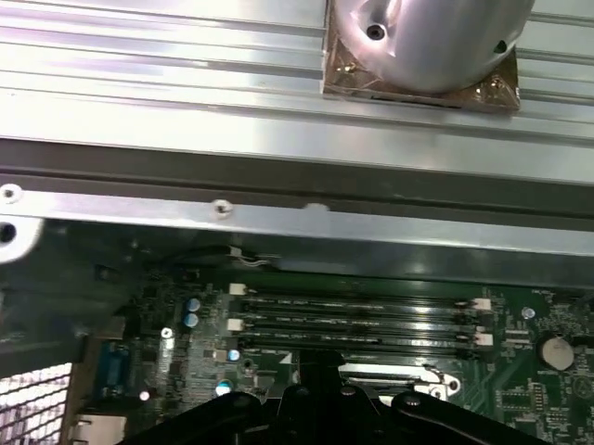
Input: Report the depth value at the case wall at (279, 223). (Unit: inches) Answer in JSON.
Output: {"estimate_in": 3.5}
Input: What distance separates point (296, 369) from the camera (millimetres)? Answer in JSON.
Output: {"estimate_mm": 222}
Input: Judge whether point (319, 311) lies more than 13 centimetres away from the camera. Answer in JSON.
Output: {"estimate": true}
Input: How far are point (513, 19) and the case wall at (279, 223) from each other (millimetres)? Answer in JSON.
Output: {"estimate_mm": 264}
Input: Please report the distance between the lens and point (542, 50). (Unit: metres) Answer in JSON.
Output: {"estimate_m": 0.316}
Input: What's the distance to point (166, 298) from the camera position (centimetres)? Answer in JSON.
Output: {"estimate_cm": 22.7}
